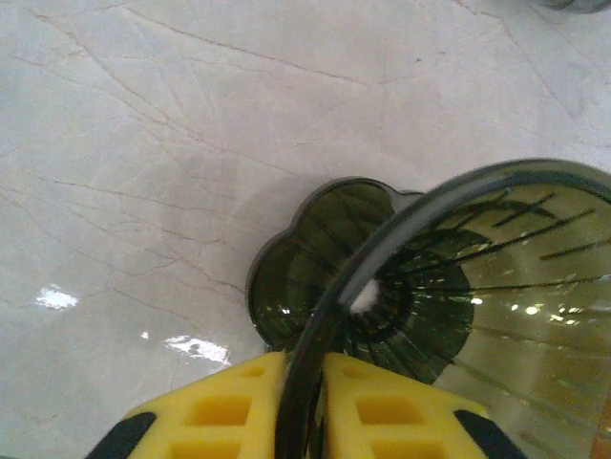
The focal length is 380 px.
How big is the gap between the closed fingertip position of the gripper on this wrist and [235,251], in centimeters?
6.2

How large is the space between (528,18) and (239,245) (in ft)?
0.528

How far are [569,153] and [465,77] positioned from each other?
68 millimetres

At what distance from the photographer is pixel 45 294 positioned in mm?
128

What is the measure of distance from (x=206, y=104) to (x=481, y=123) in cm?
11.8

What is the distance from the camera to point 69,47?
4.78 inches

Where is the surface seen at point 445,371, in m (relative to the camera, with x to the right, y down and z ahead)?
(0.054, 0.052, 0.139)

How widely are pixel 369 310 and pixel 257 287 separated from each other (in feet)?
0.160

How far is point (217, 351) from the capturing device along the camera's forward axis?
14.5 cm

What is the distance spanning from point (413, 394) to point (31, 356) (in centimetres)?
12.9

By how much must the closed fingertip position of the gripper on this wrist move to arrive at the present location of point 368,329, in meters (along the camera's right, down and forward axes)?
(0.027, 0.005, 0.059)

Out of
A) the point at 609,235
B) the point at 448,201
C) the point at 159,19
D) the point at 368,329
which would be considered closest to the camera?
the point at 448,201

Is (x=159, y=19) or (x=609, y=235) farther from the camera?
(x=159, y=19)

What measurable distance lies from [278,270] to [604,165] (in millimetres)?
174

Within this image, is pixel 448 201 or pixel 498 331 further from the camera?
pixel 498 331

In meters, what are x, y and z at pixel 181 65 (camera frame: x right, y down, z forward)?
(-0.041, -0.058, 0.131)

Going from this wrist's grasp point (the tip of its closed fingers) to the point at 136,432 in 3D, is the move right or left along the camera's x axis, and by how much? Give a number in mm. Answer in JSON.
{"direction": "left", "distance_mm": 26}

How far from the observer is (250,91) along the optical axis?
0.138 metres

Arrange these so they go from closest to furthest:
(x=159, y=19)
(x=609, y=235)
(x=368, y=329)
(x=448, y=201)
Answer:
(x=448, y=201) < (x=609, y=235) < (x=159, y=19) < (x=368, y=329)

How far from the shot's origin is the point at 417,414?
6.5 cm

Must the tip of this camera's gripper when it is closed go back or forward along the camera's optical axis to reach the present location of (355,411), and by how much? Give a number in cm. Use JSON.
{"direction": "back", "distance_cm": 2.9}

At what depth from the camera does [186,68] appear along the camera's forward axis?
131 millimetres

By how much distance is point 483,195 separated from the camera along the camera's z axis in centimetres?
7.5

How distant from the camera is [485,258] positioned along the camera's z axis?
0.128 m

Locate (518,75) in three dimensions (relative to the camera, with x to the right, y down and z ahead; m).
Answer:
(0.098, -0.070, 0.167)

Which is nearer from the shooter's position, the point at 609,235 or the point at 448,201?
the point at 448,201

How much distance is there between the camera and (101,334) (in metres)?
0.134
